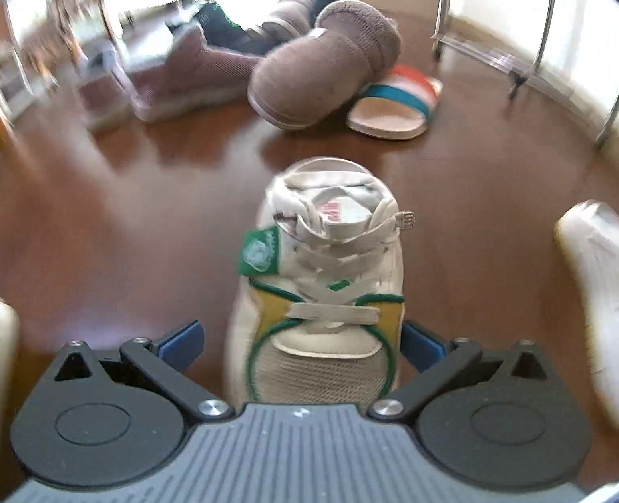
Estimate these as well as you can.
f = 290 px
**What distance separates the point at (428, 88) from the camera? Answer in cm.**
34.4 cm

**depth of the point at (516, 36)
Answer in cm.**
65.4 cm

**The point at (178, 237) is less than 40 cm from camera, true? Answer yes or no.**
yes

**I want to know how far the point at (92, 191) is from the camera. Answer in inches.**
12.4 in

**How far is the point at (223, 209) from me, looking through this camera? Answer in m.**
0.279 m

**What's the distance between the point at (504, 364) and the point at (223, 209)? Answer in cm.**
26.2 cm

